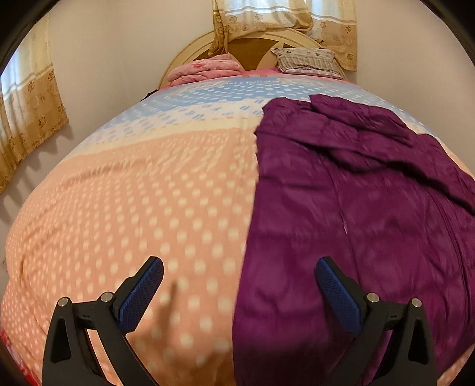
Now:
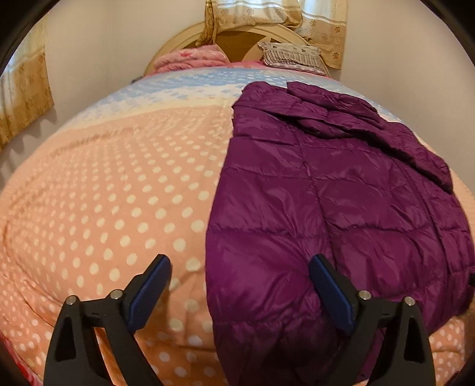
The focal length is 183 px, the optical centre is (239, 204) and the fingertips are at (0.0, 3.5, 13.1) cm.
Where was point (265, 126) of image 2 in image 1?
[294, 162]
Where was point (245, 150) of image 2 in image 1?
[275, 202]
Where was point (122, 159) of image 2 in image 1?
[135, 204]
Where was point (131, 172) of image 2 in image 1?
[145, 222]
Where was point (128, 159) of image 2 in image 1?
[142, 206]
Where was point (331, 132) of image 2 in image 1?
[367, 166]
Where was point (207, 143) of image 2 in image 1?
[229, 184]
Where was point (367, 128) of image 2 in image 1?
[402, 155]
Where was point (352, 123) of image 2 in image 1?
[387, 151]
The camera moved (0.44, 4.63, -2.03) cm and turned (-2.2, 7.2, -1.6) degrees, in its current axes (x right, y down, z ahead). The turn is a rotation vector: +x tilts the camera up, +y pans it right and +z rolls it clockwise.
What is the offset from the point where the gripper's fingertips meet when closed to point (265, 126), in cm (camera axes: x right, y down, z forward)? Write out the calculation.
In image 1: (294, 162)
Lens distortion: too large to triangulate
Depth ~ 20.8 cm
Right of the camera ~ 3.2 cm
Down from the camera ~ -9.4 cm
From the fingertips = (right, down, depth) - fingertips = (3.2, -9.4, 20.8) - (0.0, 3.5, 13.1) = (3.2, -12.9, 7.7) cm
If I closed now, would that point be between the fingertips? no
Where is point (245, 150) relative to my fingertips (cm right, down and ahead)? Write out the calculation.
In image 1: (275, 202)
Lens distortion: small
With the camera's turn undone = (275, 202) rotated by (2.2, -7.2, 1.6) degrees = (252, 196)
Parallax in y = 196 - 150 = 46 px
Pixels from centre = 196 - 204 = -8 px
Depth = (focal length * move down - pixels from centre * move ahead) / parallax = (183 * 4.63 - (-8) * (-2.03)) / 46 = (847.29 - 16.24) / 46 = 831.05 / 46 = 18.1 cm
Right of the camera ~ 0.7 cm
Down from the camera ~ -5.5 cm
From the fingertips = (right, down, depth) - fingertips = (0.7, -5.5, 18.1) - (0.0, 3.5, 13.1) = (0.7, -9.0, 5.0) cm
If I closed now, would that point be between the fingertips? no
